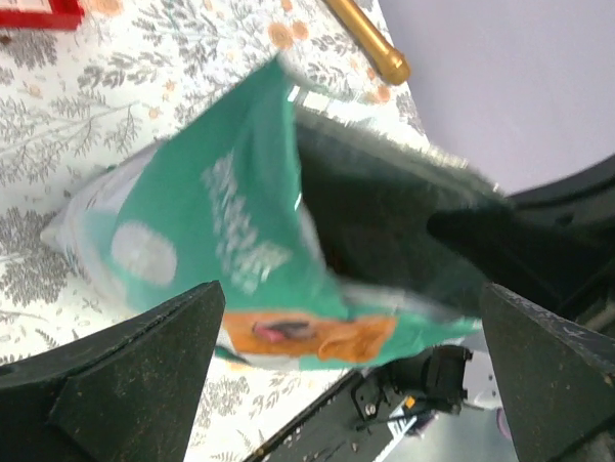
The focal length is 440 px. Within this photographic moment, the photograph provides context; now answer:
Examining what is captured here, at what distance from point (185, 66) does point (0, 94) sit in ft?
0.616

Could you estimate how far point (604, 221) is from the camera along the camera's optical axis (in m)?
0.153

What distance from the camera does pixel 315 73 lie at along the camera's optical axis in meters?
0.660

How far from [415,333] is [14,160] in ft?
1.333

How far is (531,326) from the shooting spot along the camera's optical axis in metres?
0.101

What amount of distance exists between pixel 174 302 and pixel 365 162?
10.8cm

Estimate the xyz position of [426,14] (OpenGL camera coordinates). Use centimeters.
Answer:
(20.5, 37.3, -74.2)

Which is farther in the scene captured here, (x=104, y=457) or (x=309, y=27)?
(x=309, y=27)

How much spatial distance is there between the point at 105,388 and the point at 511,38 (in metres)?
0.748

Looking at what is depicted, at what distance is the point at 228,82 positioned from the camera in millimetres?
573

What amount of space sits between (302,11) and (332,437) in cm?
60.9

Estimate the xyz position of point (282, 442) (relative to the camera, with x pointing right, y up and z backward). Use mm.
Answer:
(-29, -259, -542)

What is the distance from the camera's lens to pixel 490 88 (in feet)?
2.321

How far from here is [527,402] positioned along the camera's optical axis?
0.103 m

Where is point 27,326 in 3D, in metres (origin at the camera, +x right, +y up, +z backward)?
(-0.249, -0.085, -0.418)

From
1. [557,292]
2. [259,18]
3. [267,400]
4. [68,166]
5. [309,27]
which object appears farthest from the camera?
[309,27]

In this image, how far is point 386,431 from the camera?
63.5 cm

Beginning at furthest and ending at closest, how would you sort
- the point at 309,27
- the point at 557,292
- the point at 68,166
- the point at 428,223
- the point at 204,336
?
1. the point at 309,27
2. the point at 68,166
3. the point at 428,223
4. the point at 557,292
5. the point at 204,336

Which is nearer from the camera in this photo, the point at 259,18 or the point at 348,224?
the point at 348,224

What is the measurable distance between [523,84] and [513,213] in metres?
0.578

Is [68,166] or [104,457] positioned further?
[68,166]

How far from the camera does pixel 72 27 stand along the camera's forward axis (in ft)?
1.540

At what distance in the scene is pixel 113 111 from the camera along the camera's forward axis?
0.488 metres
